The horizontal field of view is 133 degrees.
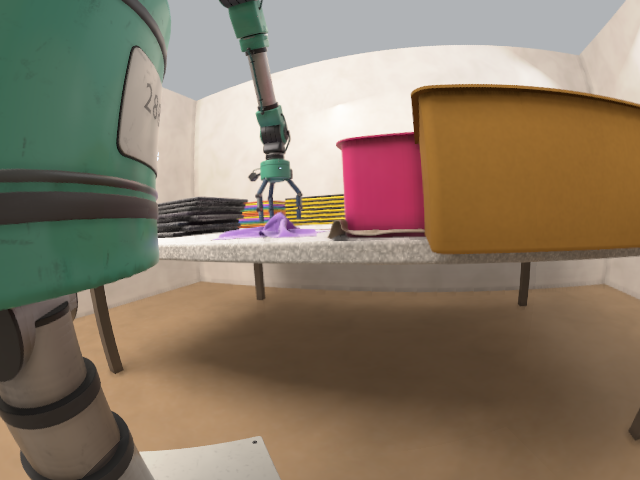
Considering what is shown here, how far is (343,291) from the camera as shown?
295.5cm

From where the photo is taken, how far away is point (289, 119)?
3.025m

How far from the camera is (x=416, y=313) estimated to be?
2.104 meters

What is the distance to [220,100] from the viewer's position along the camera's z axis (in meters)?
3.352

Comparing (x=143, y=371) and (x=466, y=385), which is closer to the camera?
(x=466, y=385)

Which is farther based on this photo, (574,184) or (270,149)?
(270,149)

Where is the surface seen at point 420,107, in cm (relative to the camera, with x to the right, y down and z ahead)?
(12.4, -16.4, 29.9)

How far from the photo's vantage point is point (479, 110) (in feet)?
0.862

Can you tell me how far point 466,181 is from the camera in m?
0.279

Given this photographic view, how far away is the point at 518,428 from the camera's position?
67.7cm

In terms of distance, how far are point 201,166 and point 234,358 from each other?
2.918 meters

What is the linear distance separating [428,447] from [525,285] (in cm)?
180.0

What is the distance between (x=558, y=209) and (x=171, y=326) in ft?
7.880

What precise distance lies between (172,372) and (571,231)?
5.606 feet

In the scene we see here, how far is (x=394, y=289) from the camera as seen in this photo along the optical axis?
2.794 meters

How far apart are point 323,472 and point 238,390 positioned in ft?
2.103

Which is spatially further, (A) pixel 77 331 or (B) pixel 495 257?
(A) pixel 77 331

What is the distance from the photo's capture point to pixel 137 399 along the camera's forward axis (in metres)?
0.972

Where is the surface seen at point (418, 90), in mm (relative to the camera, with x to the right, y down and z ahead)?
(117, -178, 281)

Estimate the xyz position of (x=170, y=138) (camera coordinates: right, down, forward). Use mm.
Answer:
(-1982, -1346, 3128)

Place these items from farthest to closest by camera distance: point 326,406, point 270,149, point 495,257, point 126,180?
1. point 326,406
2. point 270,149
3. point 495,257
4. point 126,180

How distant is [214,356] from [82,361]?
4.903 ft

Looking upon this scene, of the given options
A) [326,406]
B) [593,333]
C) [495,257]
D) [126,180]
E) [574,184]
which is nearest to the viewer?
[126,180]
